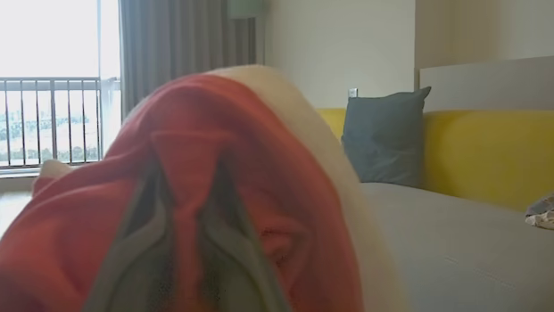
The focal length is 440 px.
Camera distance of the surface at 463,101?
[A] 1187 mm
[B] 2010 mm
[B]
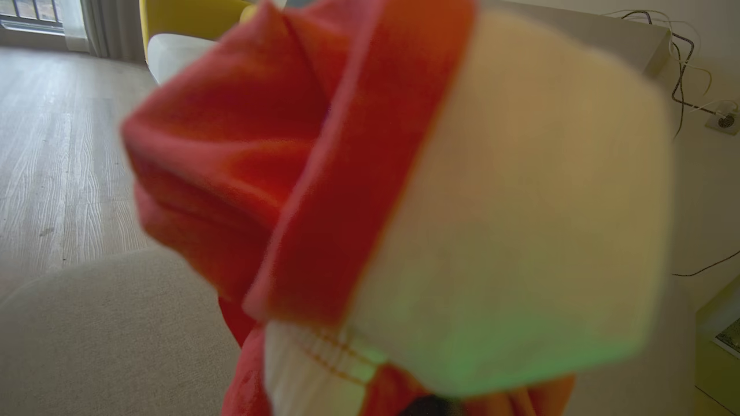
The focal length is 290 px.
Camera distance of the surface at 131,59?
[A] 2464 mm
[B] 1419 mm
[A]
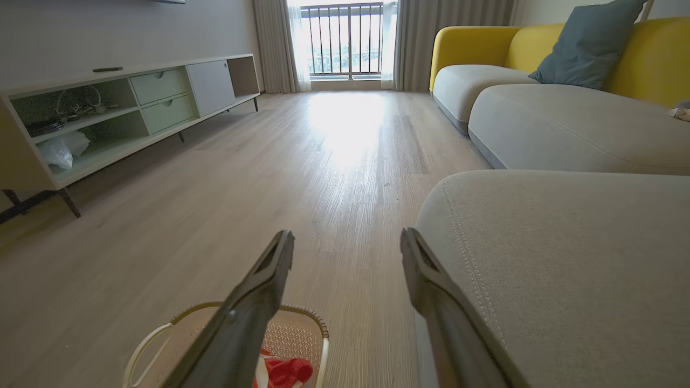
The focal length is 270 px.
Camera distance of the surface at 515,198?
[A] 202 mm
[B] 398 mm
[B]
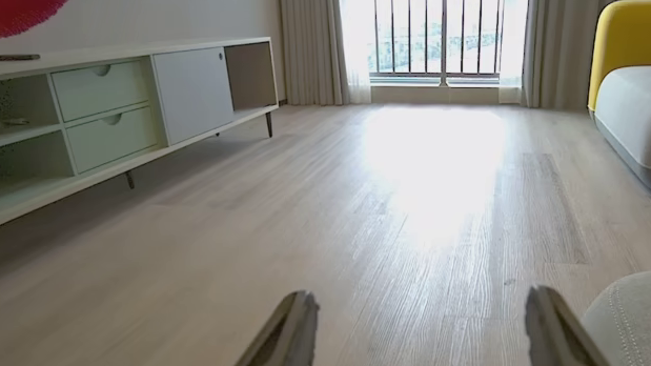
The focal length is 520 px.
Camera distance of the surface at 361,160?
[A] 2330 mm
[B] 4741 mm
[A]
